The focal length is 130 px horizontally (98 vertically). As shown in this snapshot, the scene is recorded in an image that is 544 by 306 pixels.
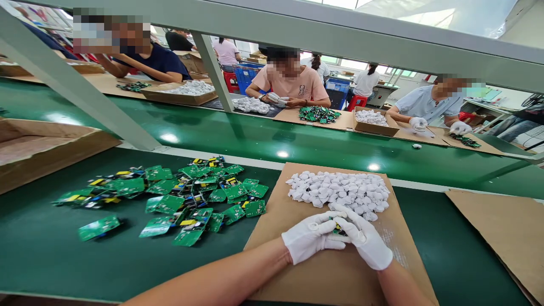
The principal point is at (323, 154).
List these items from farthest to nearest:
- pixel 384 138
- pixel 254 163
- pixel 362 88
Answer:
pixel 362 88, pixel 384 138, pixel 254 163

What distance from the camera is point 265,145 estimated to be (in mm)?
1258

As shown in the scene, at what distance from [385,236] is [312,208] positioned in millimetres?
198

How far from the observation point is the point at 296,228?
0.858ft

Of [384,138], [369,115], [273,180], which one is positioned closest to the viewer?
[273,180]

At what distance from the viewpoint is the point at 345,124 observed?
2.770 ft

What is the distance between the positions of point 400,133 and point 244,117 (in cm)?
100.5

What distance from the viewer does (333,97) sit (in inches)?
109.41

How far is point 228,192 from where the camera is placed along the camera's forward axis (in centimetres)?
33.0

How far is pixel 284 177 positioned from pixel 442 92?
1.489m

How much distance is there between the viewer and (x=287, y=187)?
39.7 cm

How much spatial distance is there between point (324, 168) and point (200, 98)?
0.920m

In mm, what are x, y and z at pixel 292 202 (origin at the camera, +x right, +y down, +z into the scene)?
(-83, 173, 358)

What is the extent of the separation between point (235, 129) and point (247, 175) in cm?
65.4

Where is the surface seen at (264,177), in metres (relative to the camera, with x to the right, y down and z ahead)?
(-0.183, 0.096, 0.417)

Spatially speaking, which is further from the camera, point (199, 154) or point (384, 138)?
point (384, 138)

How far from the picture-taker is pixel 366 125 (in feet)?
2.556

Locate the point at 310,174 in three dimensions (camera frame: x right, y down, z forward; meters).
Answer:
(-0.038, 0.083, 0.415)

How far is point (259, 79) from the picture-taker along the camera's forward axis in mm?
975

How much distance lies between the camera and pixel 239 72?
252.0cm

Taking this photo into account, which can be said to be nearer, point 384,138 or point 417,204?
point 417,204

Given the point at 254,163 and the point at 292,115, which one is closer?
the point at 254,163

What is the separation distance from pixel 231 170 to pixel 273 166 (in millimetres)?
125
